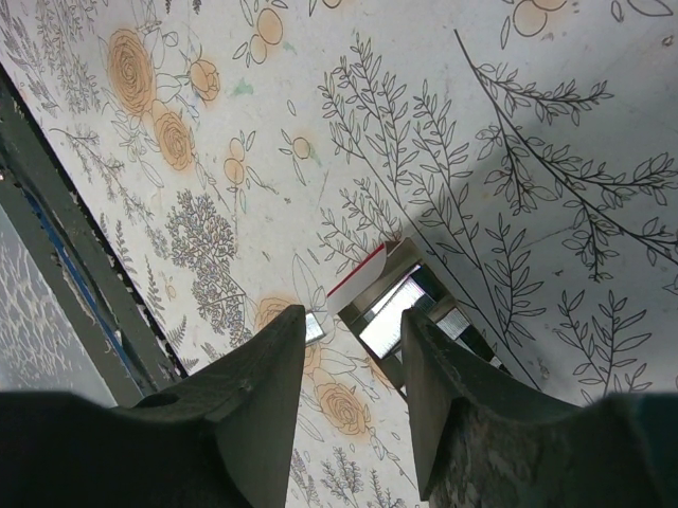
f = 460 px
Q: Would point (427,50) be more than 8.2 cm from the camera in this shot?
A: yes
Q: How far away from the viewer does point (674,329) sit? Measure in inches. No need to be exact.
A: roughly 4 in
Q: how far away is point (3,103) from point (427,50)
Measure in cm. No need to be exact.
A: roughly 33 cm
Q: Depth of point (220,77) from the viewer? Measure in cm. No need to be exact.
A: roughly 19 cm
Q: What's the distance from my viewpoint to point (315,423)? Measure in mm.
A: roughly 220 mm
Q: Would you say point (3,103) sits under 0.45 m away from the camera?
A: yes
